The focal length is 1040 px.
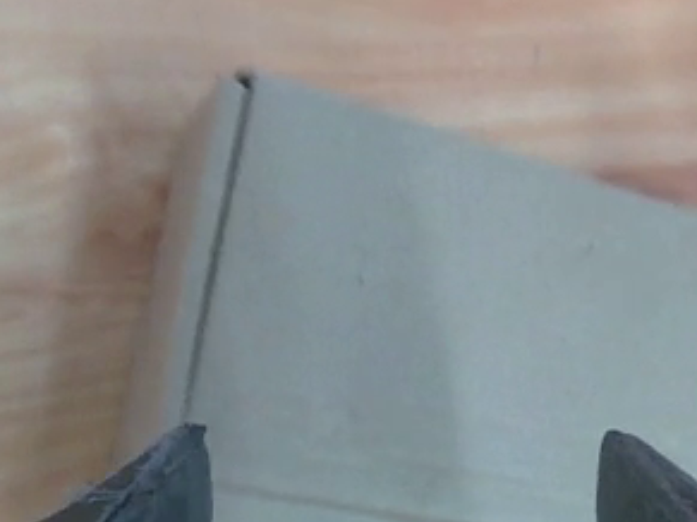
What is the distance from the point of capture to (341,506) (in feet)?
0.729

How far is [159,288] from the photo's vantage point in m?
0.248

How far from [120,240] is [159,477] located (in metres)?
0.153

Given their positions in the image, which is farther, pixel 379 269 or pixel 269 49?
pixel 269 49

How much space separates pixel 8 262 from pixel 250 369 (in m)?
0.075

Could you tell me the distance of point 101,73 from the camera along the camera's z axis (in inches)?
10.57

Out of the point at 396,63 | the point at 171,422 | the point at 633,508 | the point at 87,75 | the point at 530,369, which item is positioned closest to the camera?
the point at 633,508

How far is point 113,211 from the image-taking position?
0.266 m

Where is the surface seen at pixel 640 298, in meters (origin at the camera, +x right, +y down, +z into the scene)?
(0.073, 0.009, 0.256)

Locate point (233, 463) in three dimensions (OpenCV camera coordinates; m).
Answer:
(-0.024, 0.042, 0.216)

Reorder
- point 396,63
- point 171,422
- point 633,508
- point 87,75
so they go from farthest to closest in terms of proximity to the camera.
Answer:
point 396,63 > point 87,75 > point 171,422 > point 633,508

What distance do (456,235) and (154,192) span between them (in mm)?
81

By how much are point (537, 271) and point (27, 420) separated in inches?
5.03

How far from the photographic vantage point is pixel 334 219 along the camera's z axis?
0.754 ft

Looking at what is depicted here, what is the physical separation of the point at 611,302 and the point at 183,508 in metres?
0.153

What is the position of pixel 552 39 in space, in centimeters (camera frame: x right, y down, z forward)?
(6.3, -6.8, 32.0)

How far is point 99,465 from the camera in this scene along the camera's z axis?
25.7 cm

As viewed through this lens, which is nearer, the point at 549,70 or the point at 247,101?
the point at 247,101

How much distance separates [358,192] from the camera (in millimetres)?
233

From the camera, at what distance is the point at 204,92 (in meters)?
0.278

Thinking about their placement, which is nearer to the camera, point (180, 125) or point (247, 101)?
point (247, 101)

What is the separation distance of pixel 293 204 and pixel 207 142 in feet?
0.074

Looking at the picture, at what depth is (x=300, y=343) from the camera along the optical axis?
0.731 feet
